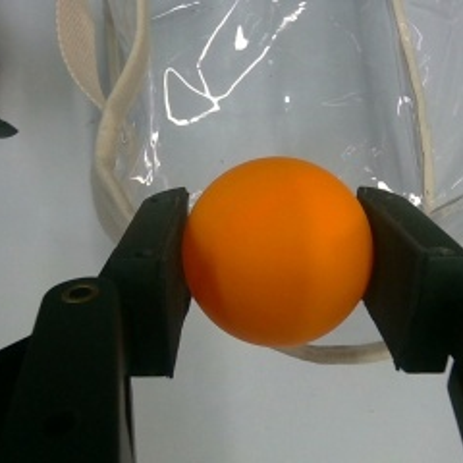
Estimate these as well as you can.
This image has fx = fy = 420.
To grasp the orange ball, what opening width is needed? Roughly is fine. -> 42mm
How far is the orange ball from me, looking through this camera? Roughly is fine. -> 87mm
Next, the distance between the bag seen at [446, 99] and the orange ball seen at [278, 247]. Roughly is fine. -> 319mm
